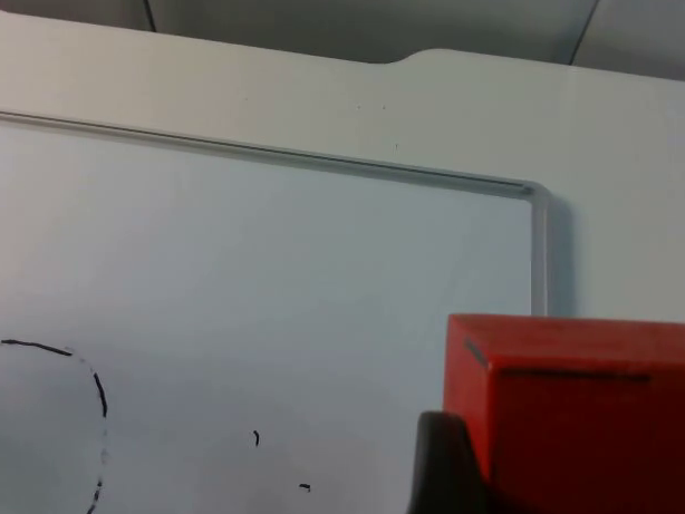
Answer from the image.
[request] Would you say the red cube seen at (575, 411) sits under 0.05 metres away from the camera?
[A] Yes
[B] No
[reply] [B]
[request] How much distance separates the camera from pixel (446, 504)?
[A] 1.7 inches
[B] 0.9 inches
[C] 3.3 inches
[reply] [C]
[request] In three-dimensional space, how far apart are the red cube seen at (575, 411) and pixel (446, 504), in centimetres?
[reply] 2.1 centimetres.
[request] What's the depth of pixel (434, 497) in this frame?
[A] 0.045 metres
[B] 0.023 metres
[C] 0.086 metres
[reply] [C]
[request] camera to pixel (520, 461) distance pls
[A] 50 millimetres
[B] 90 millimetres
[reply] [B]
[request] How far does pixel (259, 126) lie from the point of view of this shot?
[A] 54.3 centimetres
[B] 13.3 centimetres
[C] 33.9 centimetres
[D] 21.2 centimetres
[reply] [A]
